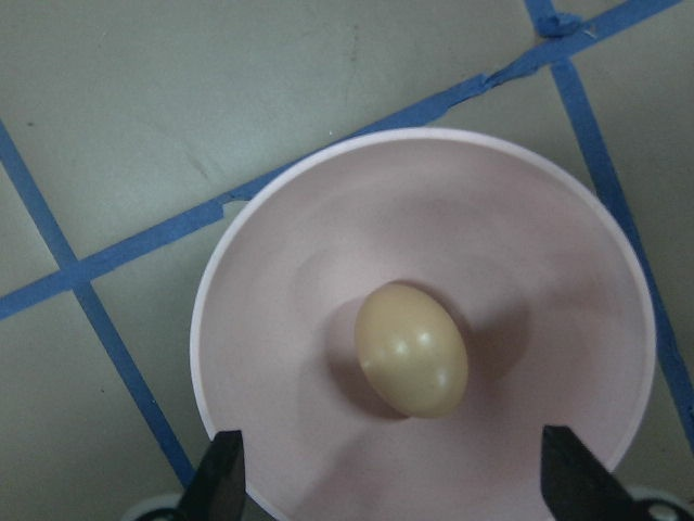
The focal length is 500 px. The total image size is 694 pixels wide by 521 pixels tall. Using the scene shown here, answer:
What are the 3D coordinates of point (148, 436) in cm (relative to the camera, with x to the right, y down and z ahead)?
(-10.1, 8.8, 24.9)

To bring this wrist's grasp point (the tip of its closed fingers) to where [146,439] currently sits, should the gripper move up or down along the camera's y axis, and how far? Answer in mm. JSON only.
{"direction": "down", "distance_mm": 31}

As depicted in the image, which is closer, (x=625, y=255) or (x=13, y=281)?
(x=625, y=255)

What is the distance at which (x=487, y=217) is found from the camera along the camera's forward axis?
0.664 feet

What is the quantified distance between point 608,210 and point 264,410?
0.554 ft

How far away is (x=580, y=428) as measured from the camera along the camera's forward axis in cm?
18.2

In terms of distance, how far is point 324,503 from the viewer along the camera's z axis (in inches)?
7.53

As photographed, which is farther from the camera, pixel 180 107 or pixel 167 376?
pixel 167 376

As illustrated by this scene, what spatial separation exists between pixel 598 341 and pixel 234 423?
5.33 inches

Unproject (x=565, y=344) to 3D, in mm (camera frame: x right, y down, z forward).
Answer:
(83, 33, 195)

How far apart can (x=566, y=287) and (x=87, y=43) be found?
22.2 centimetres

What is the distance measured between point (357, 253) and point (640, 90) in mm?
135

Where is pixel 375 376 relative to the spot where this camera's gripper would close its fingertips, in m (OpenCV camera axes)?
(-0.002, -0.012, 0.041)

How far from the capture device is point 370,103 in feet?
0.699

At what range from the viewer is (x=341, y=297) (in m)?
0.225

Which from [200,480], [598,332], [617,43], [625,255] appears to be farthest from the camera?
[617,43]

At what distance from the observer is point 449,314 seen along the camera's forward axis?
22.4 cm

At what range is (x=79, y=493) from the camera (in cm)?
25.7

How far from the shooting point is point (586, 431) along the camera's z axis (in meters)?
0.179

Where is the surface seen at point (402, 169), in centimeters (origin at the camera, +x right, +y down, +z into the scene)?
(1.9, -3.3, 18.3)

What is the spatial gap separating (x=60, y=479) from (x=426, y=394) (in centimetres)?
19.8

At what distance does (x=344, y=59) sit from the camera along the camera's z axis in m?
0.210

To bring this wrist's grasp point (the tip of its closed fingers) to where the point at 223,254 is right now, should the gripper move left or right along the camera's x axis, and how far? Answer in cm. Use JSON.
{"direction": "left", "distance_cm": 5.2}

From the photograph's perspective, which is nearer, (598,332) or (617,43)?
(598,332)

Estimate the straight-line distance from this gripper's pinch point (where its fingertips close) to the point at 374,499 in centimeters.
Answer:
5.3

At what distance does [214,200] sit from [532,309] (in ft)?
0.477

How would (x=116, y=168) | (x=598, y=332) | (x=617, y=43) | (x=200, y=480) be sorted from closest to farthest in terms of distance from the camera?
(x=200, y=480), (x=598, y=332), (x=617, y=43), (x=116, y=168)
